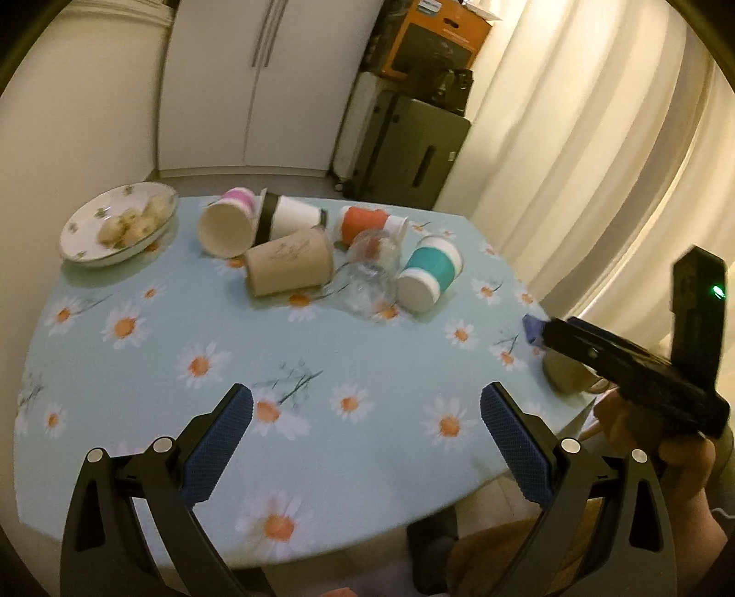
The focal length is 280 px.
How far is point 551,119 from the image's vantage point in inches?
27.99

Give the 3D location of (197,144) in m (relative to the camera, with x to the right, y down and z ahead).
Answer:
(-0.892, -0.844, 1.095)

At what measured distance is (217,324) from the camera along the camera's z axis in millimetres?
256

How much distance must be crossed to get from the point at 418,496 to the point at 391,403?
0.306ft

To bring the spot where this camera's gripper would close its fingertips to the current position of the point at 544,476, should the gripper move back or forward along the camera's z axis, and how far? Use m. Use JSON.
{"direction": "back", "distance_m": 0.073}

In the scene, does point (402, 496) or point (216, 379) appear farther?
point (216, 379)

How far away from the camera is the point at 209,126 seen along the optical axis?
1050mm

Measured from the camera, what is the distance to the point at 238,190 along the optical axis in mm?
329

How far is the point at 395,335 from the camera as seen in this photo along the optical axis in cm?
32.2

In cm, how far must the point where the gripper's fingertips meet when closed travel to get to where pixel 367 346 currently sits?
16.7

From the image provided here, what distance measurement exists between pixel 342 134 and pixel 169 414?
1562mm

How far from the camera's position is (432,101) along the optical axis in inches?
35.94

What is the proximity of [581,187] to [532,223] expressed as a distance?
10.03 inches

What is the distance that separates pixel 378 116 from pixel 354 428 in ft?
4.205

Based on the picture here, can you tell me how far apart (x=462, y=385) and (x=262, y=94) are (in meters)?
1.500

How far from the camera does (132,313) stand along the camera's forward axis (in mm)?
224

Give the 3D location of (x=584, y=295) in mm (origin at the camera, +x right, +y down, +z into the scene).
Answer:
(706, -38, 739)

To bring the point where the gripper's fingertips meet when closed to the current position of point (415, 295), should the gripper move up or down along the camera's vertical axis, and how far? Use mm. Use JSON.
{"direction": "up", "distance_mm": 49}

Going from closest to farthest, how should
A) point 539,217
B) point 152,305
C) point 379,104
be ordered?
point 152,305
point 539,217
point 379,104

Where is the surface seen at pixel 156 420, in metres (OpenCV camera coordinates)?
(-0.176, 0.094, 0.172)

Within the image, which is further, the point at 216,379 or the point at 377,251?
the point at 377,251

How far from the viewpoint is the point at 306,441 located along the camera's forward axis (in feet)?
0.691

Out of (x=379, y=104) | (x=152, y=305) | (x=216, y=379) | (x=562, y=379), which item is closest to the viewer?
(x=216, y=379)

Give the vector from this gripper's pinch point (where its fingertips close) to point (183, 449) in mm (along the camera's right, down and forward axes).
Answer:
(-54, 7, -68)

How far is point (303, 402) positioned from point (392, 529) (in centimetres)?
13.5

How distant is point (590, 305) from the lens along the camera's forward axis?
730 mm

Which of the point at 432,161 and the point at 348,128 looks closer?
the point at 432,161
